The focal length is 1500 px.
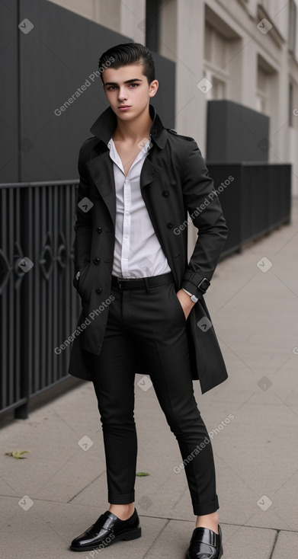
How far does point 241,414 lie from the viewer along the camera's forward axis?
939cm

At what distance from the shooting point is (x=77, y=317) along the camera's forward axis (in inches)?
413

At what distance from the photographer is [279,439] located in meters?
8.54

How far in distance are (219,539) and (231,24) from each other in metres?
22.1

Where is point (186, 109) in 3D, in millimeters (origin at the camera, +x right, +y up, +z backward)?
(493, 2249, -19764)

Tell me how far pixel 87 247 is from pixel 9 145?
2904 millimetres

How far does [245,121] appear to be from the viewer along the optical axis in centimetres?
2679

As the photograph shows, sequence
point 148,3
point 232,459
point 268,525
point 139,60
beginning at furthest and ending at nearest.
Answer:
point 148,3 → point 232,459 → point 268,525 → point 139,60

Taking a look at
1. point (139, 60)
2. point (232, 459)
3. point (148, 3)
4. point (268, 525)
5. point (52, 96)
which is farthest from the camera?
point (148, 3)

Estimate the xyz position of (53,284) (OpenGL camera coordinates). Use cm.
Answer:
(-62, -3, -971)

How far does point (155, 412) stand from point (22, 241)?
1415mm

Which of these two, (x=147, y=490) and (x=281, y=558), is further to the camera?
(x=147, y=490)

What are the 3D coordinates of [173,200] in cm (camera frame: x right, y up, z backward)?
(9, 30, -564)

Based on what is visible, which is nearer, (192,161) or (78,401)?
(192,161)

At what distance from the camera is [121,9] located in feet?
47.4

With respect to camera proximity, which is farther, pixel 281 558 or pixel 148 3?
pixel 148 3

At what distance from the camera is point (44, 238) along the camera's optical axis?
938 cm

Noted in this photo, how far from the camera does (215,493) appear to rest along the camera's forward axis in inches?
232

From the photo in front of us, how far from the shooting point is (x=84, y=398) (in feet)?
33.0

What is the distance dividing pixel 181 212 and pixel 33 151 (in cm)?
367

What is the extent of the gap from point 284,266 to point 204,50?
20.2ft

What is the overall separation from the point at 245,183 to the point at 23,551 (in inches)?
713

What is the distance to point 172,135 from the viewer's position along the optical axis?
581 cm
